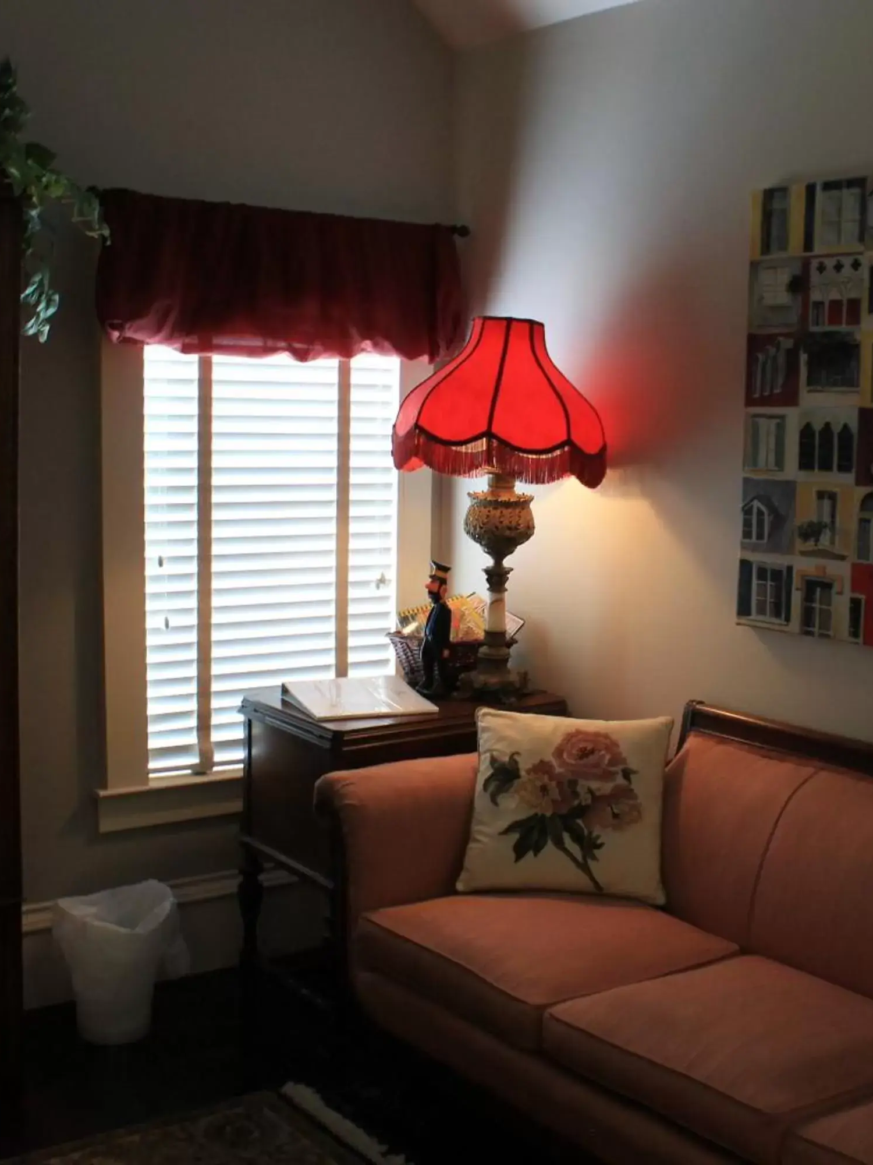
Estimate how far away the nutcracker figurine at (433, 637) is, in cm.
360.9
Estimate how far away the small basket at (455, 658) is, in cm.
366.2
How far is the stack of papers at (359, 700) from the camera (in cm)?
346.3
